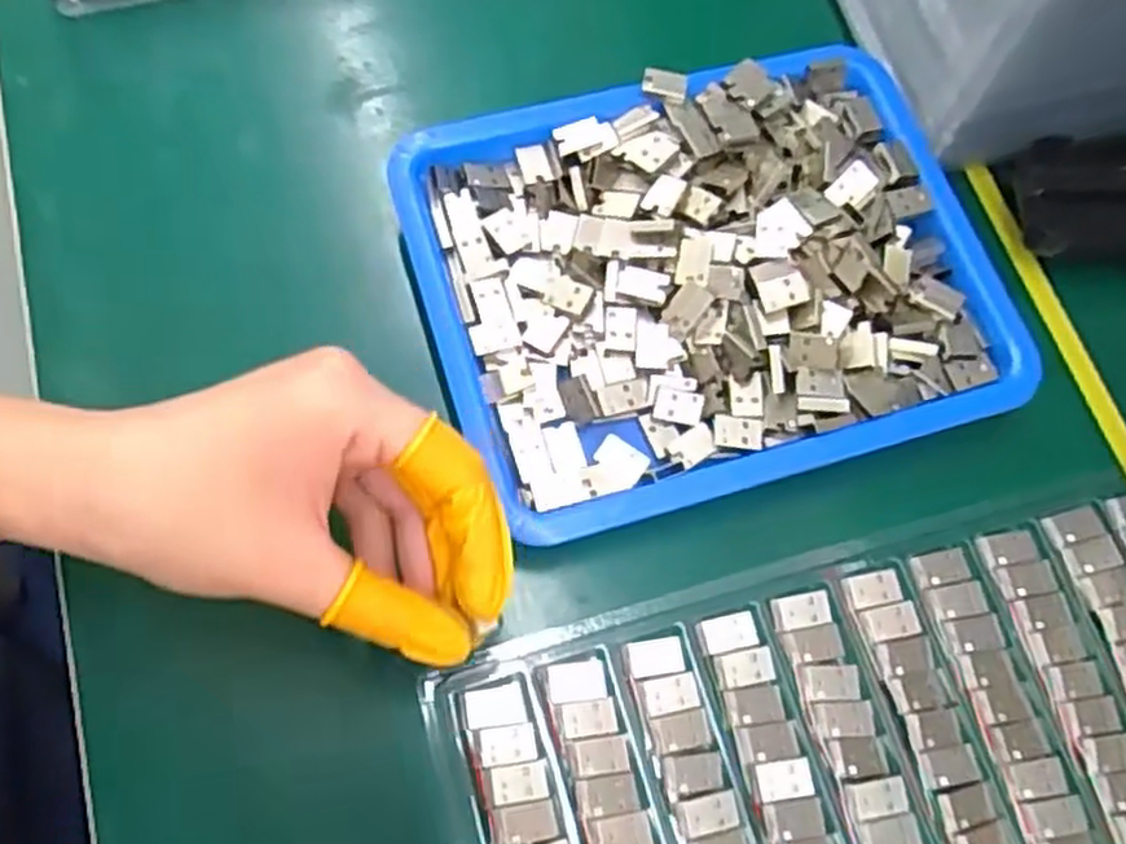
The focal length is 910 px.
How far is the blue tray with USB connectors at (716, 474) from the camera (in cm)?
35.3
